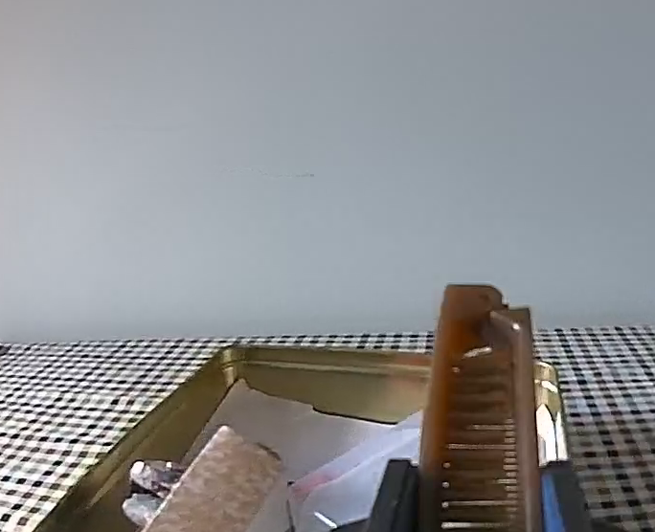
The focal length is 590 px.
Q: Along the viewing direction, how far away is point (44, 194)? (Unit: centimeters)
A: 52.8 centimeters
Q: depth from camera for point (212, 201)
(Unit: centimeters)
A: 50.8 centimeters
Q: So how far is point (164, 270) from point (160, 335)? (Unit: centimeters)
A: 6.3 centimeters
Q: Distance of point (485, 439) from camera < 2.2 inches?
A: nope
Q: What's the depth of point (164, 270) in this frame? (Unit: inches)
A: 20.8 inches
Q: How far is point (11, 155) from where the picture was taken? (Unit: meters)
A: 0.524 meters
